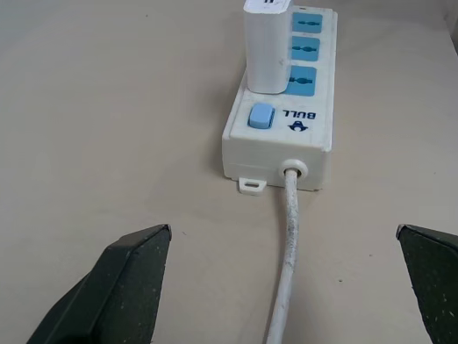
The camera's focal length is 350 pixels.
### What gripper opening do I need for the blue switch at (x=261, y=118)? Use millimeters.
About 12 mm across.

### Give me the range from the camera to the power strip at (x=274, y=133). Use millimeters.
Depth: 179 mm.

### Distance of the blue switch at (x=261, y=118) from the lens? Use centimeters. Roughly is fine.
18 cm, roughly.

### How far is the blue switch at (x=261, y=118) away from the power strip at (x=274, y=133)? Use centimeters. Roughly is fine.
Approximately 1 cm.

